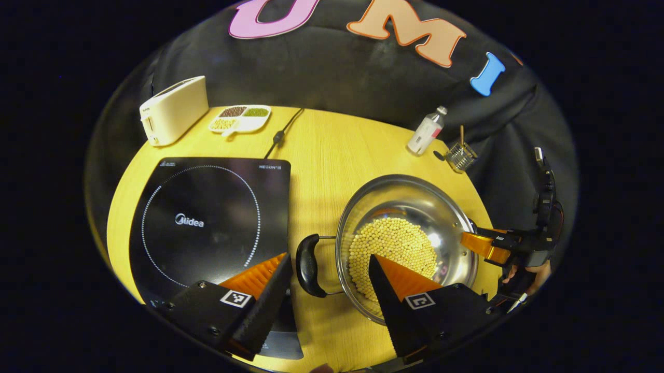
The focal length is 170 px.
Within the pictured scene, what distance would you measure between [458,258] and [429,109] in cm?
53.1

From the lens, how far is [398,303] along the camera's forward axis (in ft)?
0.221

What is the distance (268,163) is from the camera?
9.40 inches

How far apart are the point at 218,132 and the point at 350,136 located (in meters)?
0.352

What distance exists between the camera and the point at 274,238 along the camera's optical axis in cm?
17.3

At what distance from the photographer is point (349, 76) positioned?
37.2 cm

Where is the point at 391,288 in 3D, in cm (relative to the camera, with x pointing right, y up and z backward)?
(3.9, -7.4, -8.5)

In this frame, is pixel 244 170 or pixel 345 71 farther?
pixel 345 71

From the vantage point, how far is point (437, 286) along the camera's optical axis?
0.248 ft

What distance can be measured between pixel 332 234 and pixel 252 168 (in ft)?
0.538

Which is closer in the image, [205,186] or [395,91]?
[205,186]

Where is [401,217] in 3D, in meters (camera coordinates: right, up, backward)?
(0.117, -0.054, -0.258)

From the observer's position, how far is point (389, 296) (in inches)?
3.11

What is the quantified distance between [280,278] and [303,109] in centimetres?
50.5

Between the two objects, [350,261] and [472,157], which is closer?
[350,261]

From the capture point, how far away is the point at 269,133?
0.357 metres

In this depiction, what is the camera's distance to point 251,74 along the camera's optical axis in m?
0.330

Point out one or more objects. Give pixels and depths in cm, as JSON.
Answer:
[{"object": "steel pot", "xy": [407, 244], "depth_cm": 23.5}, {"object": "wooden table", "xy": [332, 155], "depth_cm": 35.4}, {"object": "induction cooktop", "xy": [207, 217], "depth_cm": 16.2}, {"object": "divided dish", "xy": [239, 118], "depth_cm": 35.9}]
